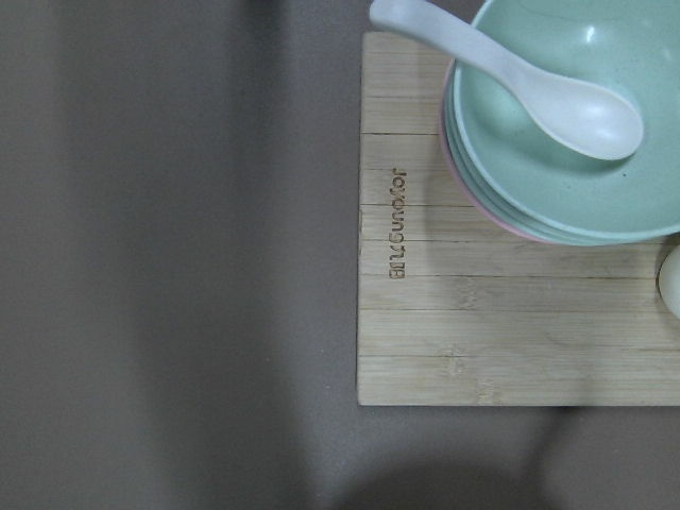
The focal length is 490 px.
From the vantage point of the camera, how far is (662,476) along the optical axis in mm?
341

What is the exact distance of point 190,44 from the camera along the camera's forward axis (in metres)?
0.32

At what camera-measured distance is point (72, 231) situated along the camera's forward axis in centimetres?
32.6

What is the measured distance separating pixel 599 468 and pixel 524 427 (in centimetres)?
6.1

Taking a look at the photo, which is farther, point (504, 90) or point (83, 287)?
point (83, 287)

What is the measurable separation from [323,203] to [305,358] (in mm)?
106

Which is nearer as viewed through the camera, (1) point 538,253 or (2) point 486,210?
(2) point 486,210

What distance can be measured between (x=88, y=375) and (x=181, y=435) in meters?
0.07

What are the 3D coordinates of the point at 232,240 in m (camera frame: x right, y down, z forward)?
(-0.073, -0.009, 0.327)

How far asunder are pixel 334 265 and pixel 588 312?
172 mm

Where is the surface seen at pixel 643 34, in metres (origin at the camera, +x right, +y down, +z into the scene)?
(0.150, -0.109, 0.243)

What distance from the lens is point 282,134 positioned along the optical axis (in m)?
0.32

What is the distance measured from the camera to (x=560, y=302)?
32.6cm

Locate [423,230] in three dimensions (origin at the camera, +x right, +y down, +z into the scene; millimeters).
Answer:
(54, -15, 321)

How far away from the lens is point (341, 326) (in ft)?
1.09

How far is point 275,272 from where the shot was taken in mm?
329

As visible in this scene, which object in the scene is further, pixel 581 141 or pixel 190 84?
pixel 190 84

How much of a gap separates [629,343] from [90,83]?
0.40 metres

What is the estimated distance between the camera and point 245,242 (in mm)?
328

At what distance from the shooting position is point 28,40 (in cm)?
31.8

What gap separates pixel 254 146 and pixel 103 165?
100 mm
